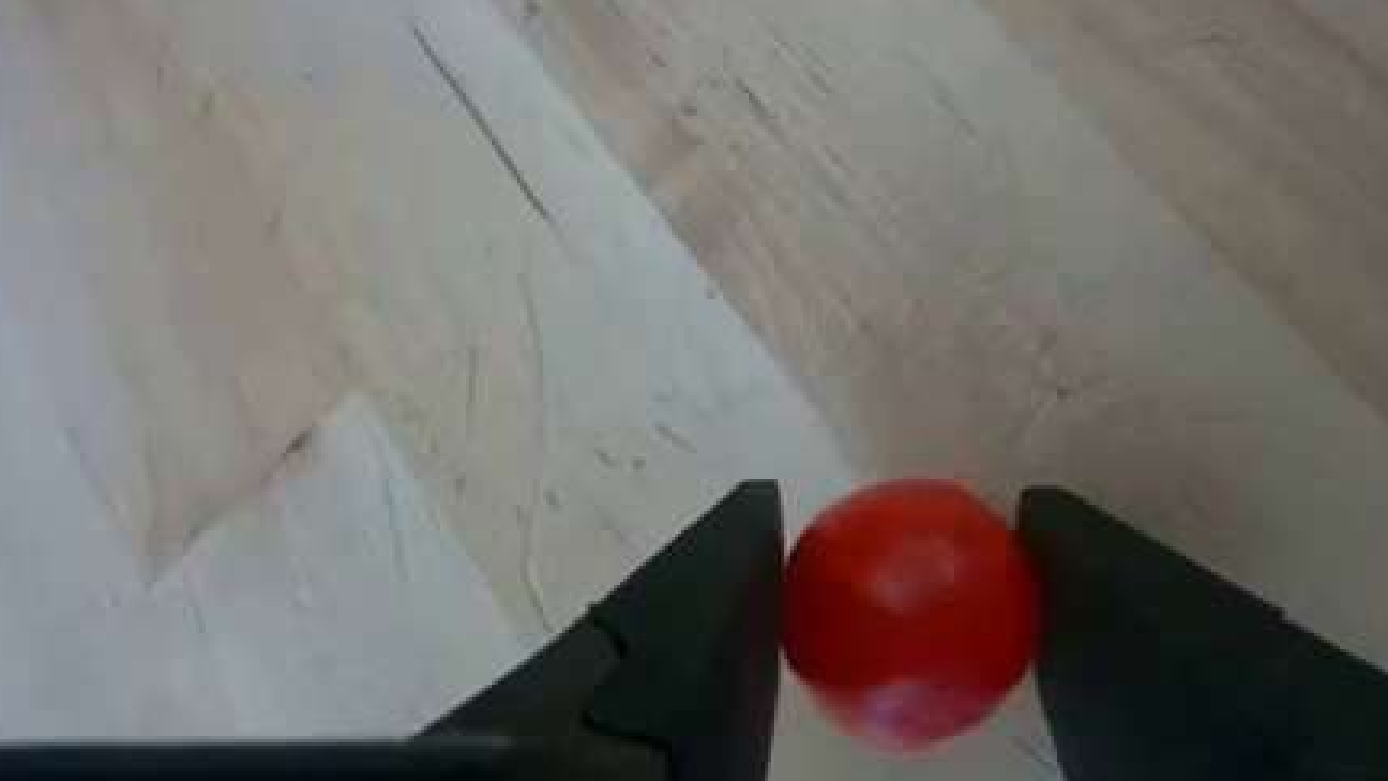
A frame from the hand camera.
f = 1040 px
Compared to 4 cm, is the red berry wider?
nope

